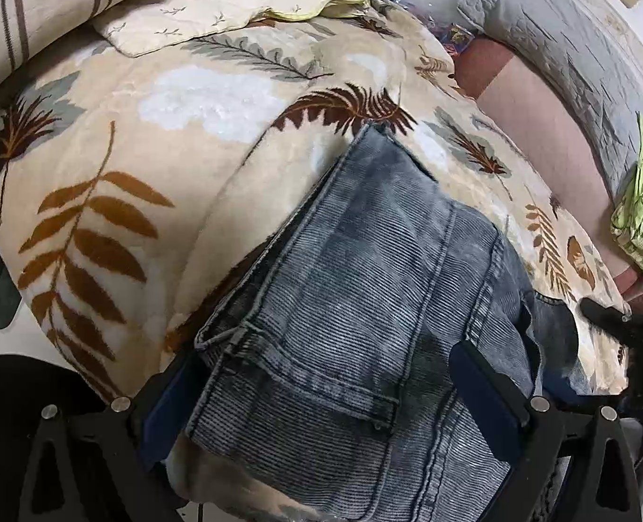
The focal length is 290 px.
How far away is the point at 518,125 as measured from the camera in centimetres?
47.9

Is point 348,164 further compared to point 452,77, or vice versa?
point 452,77

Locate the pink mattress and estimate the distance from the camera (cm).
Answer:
(531, 126), 46.3 cm

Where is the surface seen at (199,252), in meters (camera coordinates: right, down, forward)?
(-0.050, -0.003, 0.112)

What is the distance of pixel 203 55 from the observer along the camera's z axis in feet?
0.59

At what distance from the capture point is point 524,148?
49.6 centimetres

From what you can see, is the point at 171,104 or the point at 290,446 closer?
the point at 290,446

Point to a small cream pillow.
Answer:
(235,9)

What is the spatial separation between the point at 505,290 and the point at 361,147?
11.6 cm

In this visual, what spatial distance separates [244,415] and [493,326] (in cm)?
12.5

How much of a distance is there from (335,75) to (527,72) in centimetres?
56.2

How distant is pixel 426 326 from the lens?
11.9 centimetres

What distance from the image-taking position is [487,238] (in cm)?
14.8

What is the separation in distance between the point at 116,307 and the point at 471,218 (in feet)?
0.61

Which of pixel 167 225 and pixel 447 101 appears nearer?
pixel 167 225

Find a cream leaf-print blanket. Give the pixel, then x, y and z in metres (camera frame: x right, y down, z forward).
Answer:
(150, 159), at (-0.090, -0.053, 0.126)

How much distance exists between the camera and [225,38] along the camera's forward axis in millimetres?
207

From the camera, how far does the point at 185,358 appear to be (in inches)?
3.39

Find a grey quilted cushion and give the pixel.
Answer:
(564,46)

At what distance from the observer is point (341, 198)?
0.14 metres

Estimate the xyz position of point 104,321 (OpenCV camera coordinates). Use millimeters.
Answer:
(-93, 26, 97)
